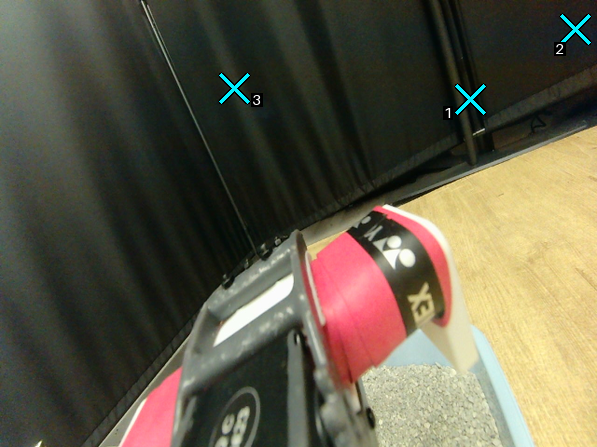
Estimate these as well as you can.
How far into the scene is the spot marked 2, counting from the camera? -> 47.3 cm
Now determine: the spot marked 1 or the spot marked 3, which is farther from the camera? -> The spot marked 3
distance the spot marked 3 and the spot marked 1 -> 49.8 cm
